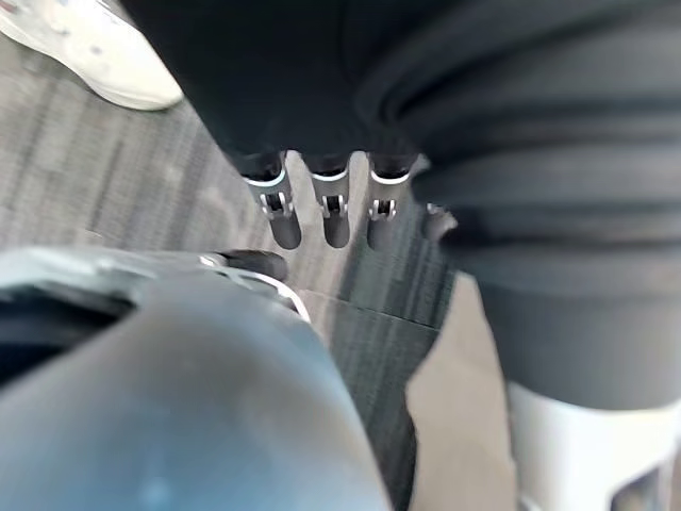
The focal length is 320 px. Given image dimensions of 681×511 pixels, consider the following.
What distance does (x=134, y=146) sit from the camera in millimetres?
485

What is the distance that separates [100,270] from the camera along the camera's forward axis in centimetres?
12.0

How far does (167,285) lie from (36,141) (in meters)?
0.517

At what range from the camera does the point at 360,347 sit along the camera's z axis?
616mm

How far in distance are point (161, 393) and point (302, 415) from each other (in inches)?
1.44

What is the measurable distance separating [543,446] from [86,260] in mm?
160

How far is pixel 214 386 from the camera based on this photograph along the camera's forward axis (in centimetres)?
8.5

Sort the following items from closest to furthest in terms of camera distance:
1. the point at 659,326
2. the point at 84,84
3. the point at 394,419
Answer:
the point at 659,326 < the point at 84,84 < the point at 394,419

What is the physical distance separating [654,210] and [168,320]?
0.120m

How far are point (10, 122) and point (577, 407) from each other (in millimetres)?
665

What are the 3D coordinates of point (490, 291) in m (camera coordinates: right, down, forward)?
(0.029, 0.005, 0.067)

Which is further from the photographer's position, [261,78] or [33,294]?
[33,294]

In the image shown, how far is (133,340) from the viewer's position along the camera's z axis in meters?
0.092

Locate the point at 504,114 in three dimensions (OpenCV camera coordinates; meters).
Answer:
(0.024, -0.023, 0.050)

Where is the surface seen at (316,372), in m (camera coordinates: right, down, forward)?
(-0.012, 0.038, 0.115)

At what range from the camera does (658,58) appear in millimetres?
40

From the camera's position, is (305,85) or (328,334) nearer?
(305,85)

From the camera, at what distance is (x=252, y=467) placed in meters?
0.071

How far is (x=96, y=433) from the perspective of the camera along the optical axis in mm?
64

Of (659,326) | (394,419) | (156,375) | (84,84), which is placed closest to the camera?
(659,326)

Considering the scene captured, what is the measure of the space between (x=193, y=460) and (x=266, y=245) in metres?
0.505

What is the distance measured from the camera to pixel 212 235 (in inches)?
20.60

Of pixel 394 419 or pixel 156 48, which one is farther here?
pixel 394 419
